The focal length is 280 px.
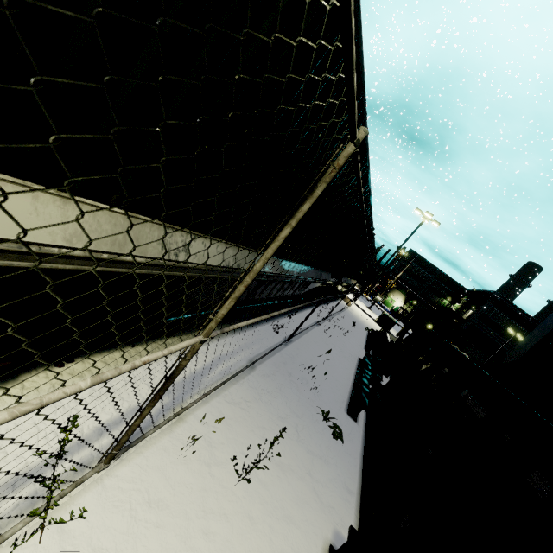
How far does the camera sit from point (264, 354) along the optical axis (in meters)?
5.46

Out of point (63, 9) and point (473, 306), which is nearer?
point (63, 9)

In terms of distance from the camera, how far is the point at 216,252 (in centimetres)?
301

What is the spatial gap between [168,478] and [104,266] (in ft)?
6.70

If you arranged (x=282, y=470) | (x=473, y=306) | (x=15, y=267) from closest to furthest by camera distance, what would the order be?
(x=15, y=267)
(x=282, y=470)
(x=473, y=306)

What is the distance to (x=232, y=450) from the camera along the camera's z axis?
3252 millimetres

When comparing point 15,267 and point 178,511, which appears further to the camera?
point 178,511

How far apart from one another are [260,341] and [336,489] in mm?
2826

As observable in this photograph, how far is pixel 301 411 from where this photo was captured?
4918 mm

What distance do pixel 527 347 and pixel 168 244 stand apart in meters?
13.2

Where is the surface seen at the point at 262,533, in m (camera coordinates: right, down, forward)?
(-0.14, 2.49, 2.68)

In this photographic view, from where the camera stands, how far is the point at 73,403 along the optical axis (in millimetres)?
2352

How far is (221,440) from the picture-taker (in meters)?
3.27

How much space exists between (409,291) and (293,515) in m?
73.0

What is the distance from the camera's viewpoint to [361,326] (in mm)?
17609

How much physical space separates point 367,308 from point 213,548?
2828 centimetres

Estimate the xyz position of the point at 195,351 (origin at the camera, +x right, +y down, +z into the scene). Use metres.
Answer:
(-0.57, 0.53, 1.95)

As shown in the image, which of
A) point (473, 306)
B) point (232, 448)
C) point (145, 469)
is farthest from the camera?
point (473, 306)

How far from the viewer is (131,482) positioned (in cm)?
231

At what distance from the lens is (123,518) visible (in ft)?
6.86

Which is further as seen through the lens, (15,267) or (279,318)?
(279,318)

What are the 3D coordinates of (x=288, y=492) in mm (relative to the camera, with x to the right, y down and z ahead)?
(138, 2569, 3281)

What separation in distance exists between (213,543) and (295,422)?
7.65 ft
